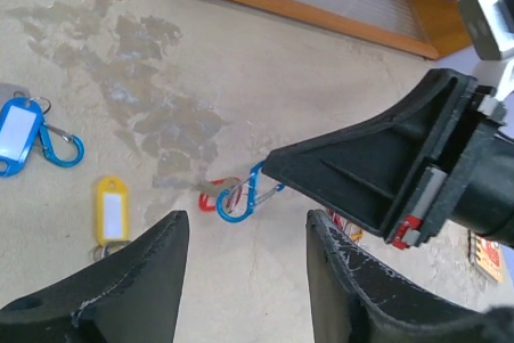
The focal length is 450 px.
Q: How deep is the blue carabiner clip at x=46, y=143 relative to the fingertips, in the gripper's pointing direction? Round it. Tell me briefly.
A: 10 cm in the pointing direction.
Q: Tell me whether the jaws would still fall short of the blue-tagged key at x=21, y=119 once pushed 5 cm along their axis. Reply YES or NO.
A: YES
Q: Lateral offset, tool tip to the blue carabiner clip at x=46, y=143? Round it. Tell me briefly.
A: Maybe 13 cm to the left.
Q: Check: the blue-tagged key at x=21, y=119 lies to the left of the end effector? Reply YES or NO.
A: YES
